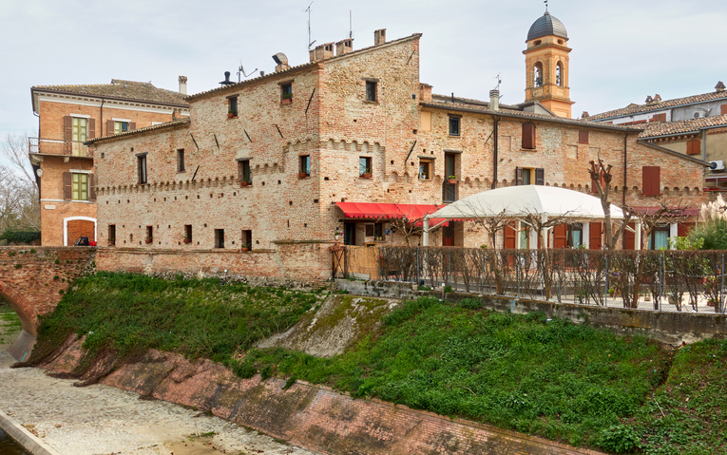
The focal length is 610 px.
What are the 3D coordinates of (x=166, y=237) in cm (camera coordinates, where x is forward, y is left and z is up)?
(3031, 993, -53)

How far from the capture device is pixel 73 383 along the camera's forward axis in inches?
932

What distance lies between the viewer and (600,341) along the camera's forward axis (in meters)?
14.2

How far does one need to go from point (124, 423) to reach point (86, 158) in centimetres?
2366

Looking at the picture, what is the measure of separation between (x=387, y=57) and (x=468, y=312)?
11.7m

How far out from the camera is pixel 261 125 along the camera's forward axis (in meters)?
25.2

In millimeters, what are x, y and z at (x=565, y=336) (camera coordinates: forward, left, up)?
(14681, -4685, -2535)

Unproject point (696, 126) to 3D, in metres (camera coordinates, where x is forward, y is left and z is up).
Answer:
(36.62, -19.08, 5.82)

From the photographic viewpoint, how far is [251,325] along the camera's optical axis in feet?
70.4

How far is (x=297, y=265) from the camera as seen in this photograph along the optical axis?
77.1ft

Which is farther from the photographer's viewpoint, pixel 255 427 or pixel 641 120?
pixel 641 120

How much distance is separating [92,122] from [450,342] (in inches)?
1194

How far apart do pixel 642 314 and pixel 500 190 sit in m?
7.64

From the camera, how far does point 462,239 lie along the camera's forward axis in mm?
26299

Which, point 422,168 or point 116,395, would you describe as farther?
point 422,168

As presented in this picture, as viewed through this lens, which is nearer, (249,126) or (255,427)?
(255,427)

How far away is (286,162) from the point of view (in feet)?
79.3

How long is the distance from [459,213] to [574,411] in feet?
30.3

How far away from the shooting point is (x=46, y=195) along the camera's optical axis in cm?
3657

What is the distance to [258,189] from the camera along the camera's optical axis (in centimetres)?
2550

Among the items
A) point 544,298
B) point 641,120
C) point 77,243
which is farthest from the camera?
point 641,120

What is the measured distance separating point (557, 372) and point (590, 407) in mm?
1443

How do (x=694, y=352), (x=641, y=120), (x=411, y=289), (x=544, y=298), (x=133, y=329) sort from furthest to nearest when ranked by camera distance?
(x=641, y=120)
(x=133, y=329)
(x=411, y=289)
(x=544, y=298)
(x=694, y=352)
